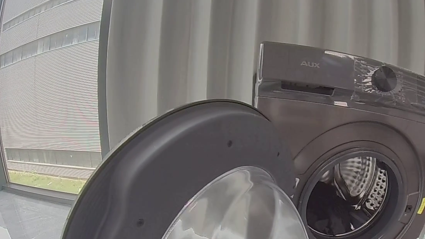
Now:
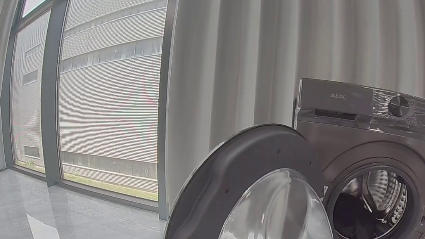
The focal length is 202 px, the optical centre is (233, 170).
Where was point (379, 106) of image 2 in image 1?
[361, 78]
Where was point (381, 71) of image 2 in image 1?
[352, 46]
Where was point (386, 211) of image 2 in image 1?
[360, 196]
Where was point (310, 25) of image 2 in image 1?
out of view
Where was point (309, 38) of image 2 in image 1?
[270, 4]
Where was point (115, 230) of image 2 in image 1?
hidden
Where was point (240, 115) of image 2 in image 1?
[191, 95]
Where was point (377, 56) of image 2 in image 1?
[348, 27]
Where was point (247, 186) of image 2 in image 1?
[180, 206]
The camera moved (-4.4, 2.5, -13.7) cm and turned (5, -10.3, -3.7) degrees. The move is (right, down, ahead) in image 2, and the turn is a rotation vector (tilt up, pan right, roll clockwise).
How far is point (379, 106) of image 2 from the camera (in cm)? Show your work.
Match in image 1: (361, 78)
Lens distortion: too large to triangulate
Depth by eye ≈ 47.6 cm
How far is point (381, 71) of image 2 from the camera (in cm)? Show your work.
Match in image 1: (352, 46)
Lens distortion: too large to triangulate
Depth by eye ≈ 78.8 cm
